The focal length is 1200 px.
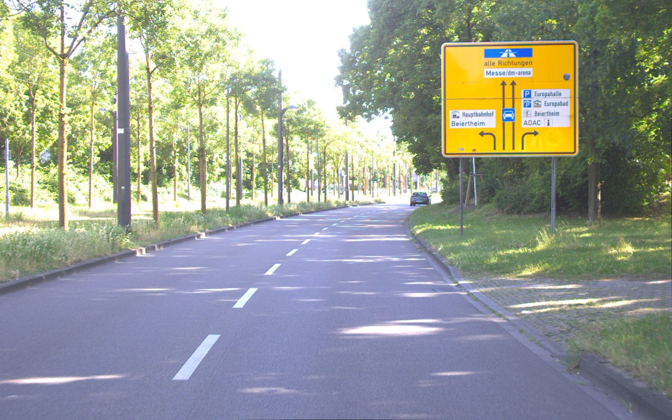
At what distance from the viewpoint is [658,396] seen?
8.32 m

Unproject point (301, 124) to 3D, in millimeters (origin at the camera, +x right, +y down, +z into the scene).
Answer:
(-2093, -5161, 76700)

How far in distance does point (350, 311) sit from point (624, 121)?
2080 centimetres

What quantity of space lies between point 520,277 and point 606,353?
33.9 ft

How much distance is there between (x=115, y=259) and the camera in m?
23.3

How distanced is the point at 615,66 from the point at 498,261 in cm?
1376

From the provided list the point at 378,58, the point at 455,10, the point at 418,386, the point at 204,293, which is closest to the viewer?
the point at 418,386

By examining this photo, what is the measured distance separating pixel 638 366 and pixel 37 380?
4722 millimetres

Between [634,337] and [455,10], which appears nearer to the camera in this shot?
[634,337]

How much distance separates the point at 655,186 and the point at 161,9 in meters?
20.2

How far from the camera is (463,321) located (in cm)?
1423

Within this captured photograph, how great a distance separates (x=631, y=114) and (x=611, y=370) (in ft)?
100

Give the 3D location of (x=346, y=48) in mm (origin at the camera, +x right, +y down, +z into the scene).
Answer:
(729, -8915, 68477)

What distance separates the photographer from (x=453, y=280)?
20576mm

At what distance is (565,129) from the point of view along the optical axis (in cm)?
3107

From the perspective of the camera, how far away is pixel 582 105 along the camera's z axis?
1220 inches

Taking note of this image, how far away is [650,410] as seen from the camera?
8101 millimetres

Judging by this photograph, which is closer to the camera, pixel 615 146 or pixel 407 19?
pixel 615 146

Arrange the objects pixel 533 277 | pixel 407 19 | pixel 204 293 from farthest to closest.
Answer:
pixel 407 19, pixel 533 277, pixel 204 293

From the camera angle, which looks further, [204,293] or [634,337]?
[204,293]

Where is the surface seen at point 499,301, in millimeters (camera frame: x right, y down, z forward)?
(2326, 1330, 16838)

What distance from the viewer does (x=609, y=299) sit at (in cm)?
1617

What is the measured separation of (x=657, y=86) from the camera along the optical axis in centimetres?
3927
